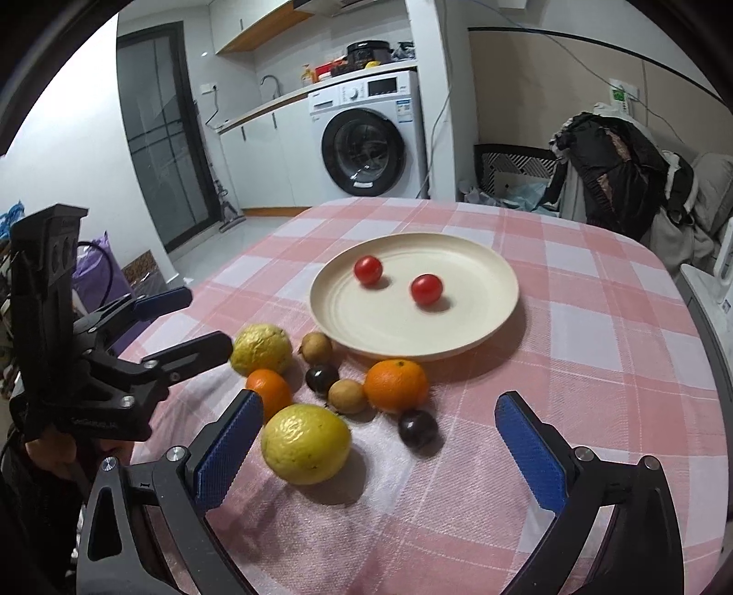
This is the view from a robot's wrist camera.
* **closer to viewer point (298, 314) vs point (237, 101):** point (298, 314)
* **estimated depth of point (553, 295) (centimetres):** 24.9
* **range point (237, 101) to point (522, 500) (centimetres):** 276.2
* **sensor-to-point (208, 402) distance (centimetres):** 20.4
